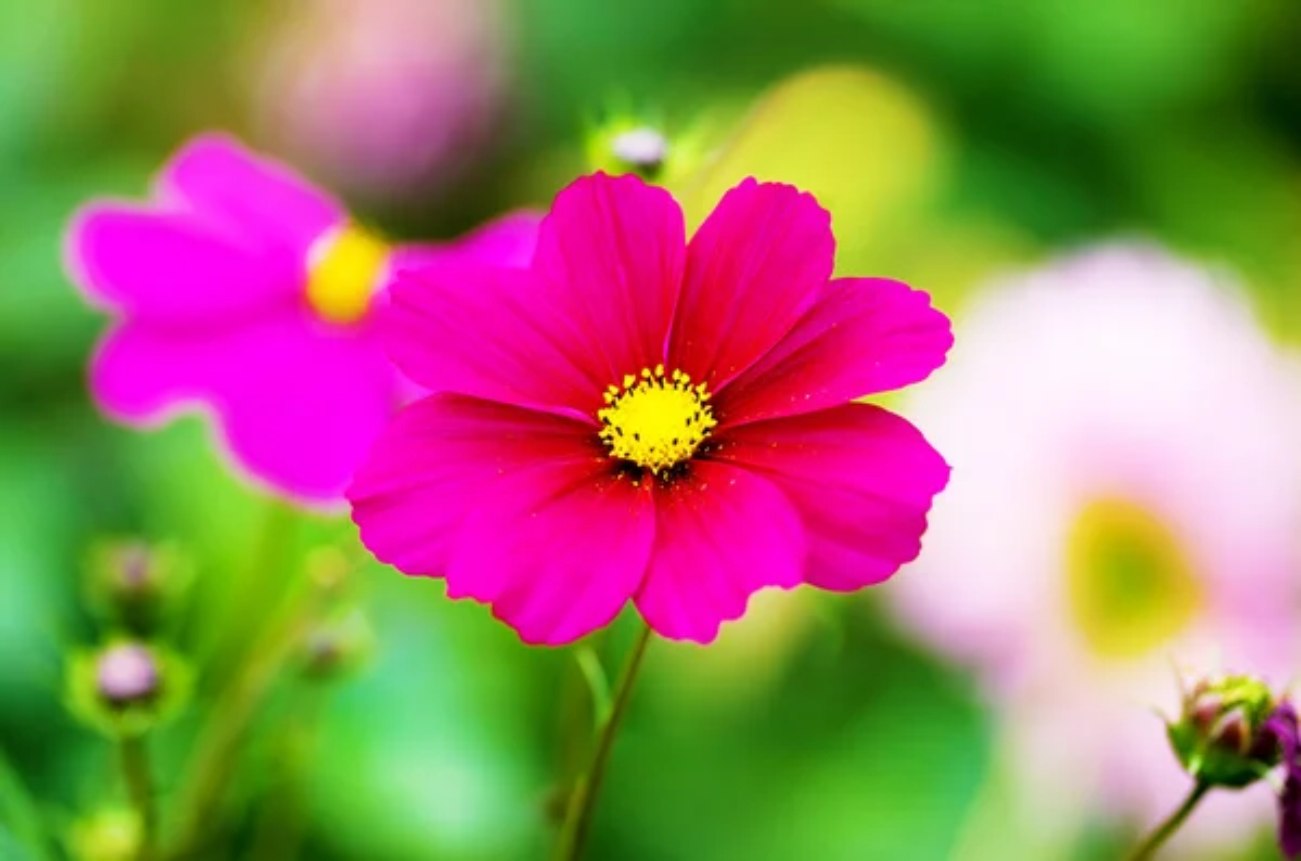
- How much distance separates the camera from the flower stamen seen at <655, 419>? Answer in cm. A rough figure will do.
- Its depth is about 33 cm.
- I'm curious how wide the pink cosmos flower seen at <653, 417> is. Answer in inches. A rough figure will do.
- Something like 3 in.
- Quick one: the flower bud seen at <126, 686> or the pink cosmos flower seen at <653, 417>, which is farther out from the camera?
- The flower bud.
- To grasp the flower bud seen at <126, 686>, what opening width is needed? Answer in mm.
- I'd estimate 17 mm.
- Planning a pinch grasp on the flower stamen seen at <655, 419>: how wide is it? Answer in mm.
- About 13 mm.
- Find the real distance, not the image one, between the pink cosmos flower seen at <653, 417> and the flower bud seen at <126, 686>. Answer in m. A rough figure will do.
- roughly 0.10 m
